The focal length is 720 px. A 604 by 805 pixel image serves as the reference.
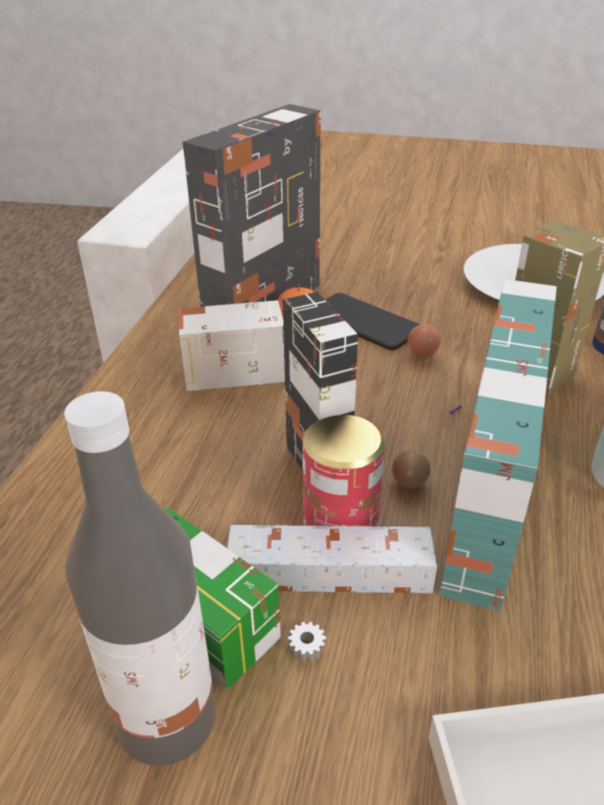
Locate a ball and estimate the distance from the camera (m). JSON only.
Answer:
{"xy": [424, 340], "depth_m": 0.914}

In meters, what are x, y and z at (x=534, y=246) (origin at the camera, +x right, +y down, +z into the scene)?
(0.257, -0.173, 0.791)

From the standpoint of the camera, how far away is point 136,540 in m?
0.404

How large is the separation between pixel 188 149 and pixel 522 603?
616 mm

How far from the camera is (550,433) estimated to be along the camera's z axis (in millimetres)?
818

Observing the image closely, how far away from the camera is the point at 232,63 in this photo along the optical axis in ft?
10.553

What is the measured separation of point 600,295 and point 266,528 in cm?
65.3

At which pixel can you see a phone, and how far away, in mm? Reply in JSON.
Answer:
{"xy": [373, 321], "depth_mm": 1000}

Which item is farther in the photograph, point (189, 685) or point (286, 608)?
point (286, 608)

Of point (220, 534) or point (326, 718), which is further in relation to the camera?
point (220, 534)

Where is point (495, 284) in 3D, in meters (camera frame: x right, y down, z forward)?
(0.295, -0.181, 1.093)

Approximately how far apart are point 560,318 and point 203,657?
0.547m

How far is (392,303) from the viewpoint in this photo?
105.8 centimetres

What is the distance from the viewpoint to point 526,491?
53.8 cm

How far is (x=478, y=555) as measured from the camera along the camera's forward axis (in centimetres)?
59.4

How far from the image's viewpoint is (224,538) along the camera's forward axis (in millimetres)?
696

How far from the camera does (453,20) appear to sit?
9.742 ft

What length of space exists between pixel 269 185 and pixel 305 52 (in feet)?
8.378

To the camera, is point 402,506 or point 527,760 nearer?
point 527,760
